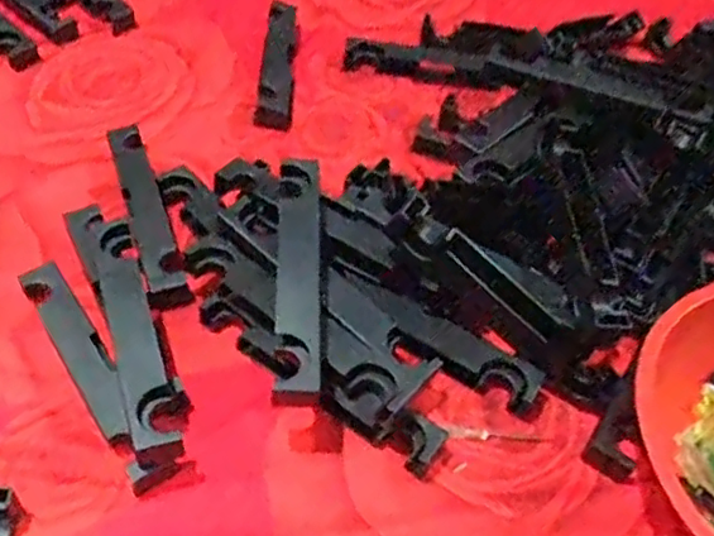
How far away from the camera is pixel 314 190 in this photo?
550 mm

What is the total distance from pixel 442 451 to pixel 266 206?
217 mm

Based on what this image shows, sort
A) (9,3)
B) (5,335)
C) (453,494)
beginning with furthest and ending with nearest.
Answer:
1. (9,3)
2. (5,335)
3. (453,494)

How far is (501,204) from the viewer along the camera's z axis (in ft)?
2.022

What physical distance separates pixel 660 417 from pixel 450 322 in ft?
0.518

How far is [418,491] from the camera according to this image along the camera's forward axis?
48.6cm

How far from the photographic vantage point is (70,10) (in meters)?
0.806

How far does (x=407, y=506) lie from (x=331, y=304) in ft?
0.472

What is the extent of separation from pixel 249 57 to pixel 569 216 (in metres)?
0.386

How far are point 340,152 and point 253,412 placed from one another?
0.291 m

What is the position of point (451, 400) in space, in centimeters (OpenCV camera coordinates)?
(6.7, 9.4, 53.5)

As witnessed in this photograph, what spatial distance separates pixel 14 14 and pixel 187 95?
220mm

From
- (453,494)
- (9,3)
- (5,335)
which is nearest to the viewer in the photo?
(453,494)

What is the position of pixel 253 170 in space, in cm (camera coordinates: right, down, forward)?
(-8.4, -7.9, 59.5)

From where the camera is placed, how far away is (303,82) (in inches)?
29.79

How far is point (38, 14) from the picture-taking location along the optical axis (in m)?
0.774

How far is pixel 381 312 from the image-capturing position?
21.31 inches

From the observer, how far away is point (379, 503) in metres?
0.478

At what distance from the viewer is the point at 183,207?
618 mm

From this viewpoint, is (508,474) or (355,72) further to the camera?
(355,72)

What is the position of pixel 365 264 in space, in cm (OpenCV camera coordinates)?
(0.6, -0.2, 55.3)

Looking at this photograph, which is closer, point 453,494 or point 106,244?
point 453,494

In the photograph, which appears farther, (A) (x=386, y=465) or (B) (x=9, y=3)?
(B) (x=9, y=3)
